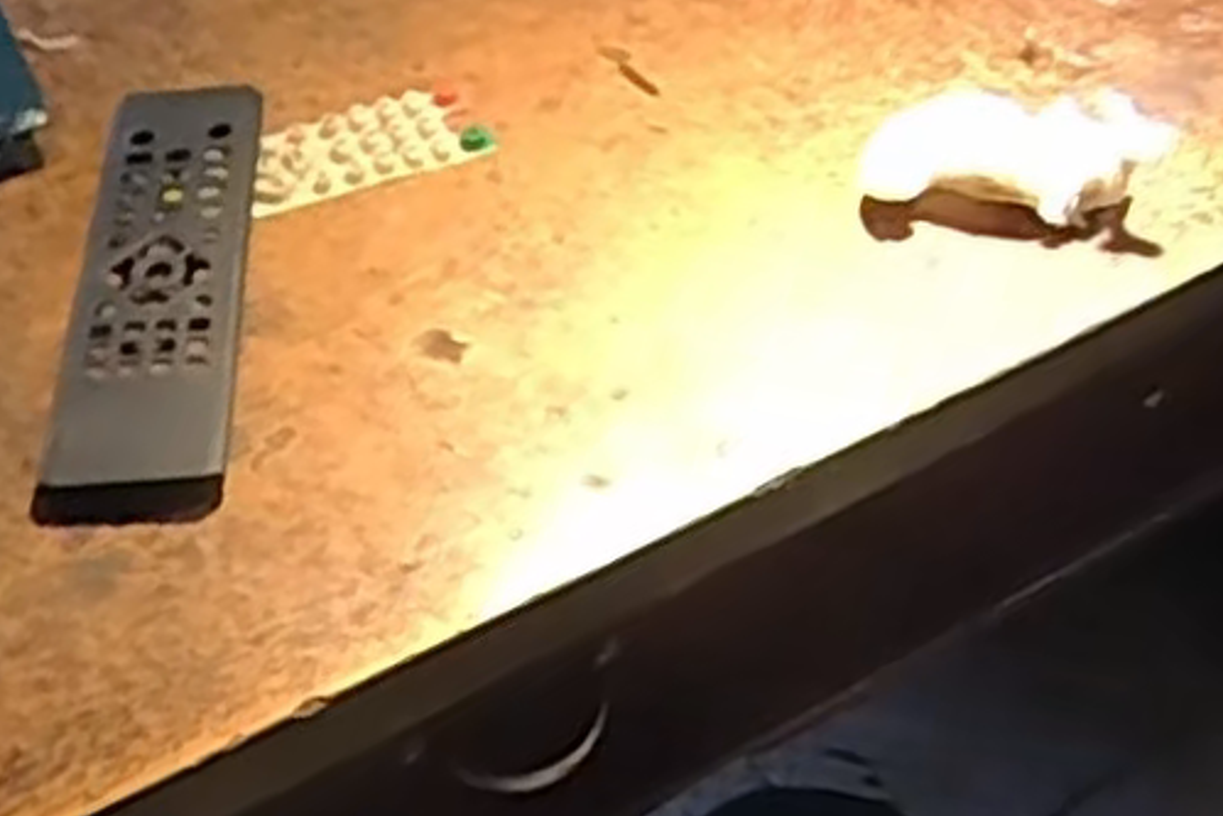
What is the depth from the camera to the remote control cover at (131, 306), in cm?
40.0
